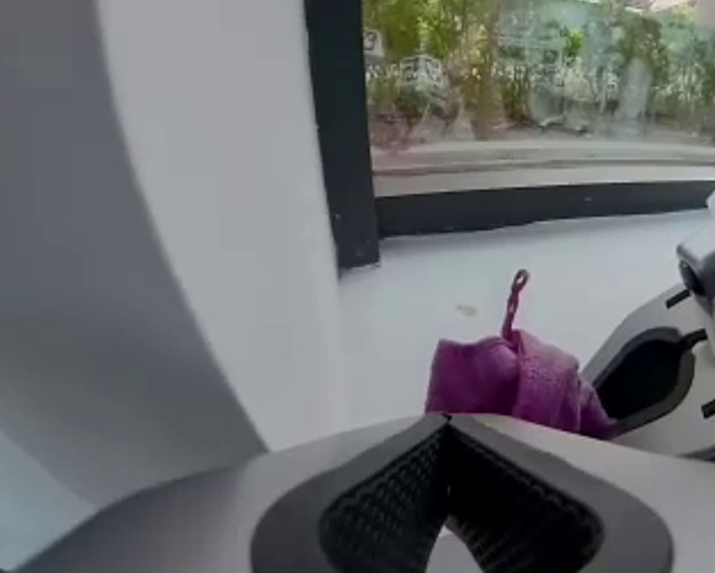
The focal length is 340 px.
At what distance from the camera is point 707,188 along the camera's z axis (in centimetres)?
34.4

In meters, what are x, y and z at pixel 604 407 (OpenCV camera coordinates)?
(0.129, 0.070, 0.153)

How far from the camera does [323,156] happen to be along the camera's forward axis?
285 millimetres

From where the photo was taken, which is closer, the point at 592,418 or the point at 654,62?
the point at 592,418

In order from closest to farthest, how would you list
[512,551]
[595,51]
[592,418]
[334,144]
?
[512,551] → [592,418] → [334,144] → [595,51]

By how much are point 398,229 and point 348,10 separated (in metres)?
0.226

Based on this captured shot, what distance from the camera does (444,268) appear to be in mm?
338

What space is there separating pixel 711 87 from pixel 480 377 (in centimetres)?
68.8

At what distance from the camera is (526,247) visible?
0.347 meters

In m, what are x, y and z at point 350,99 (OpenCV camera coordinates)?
(-0.010, -0.149, 0.256)

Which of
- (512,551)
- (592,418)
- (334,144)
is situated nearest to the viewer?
(512,551)

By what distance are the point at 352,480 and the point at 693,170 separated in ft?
2.145

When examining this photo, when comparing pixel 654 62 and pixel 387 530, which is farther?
pixel 654 62

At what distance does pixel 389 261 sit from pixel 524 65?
31.8cm

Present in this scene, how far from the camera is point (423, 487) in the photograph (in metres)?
0.092

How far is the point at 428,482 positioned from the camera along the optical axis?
0.308 ft

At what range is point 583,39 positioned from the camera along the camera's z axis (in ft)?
1.081

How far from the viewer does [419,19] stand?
336mm

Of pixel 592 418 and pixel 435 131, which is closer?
pixel 592 418

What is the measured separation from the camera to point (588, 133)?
40.5cm

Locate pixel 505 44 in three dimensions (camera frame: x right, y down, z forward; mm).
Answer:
(176, -309, 346)

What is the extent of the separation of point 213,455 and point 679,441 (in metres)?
0.161

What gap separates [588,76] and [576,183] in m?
0.180
